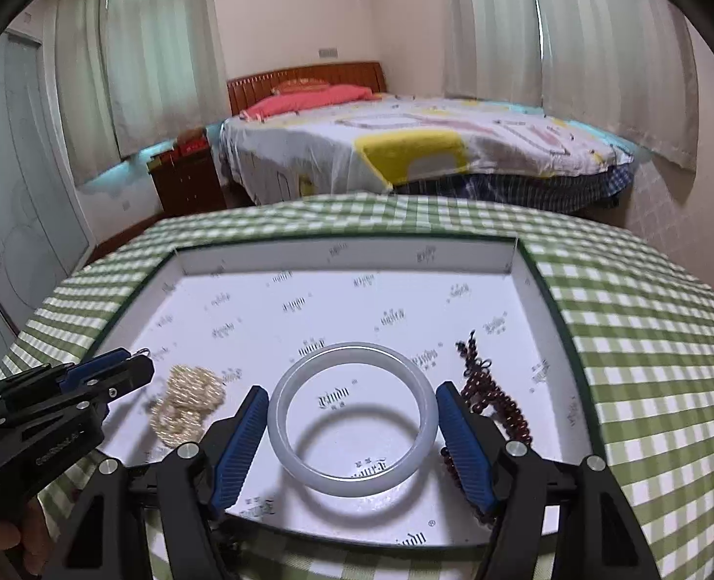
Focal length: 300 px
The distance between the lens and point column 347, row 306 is 22.0cm.
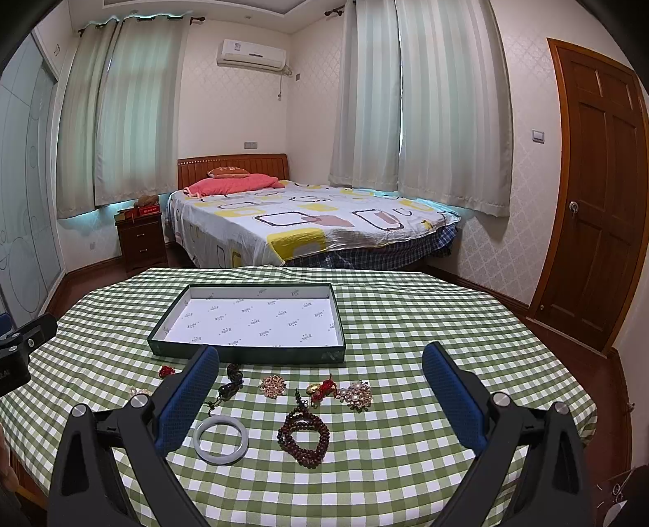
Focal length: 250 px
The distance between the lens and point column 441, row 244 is 149.0cm.
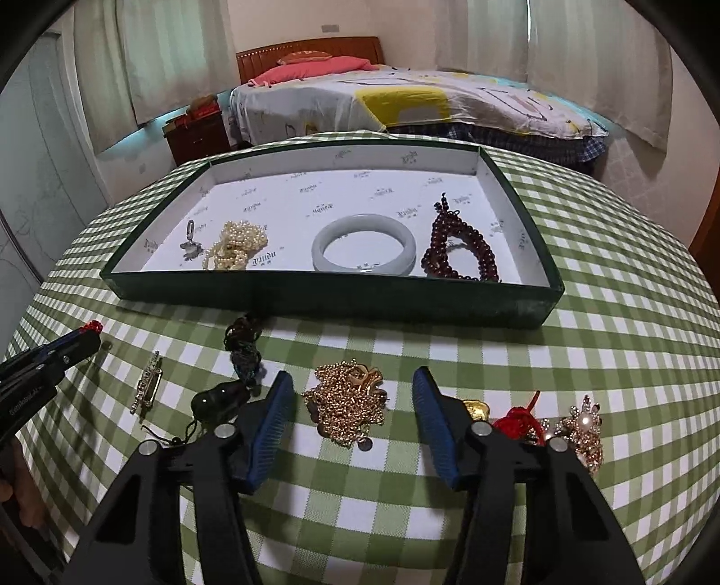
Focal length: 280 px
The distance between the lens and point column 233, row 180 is 30.3cm.
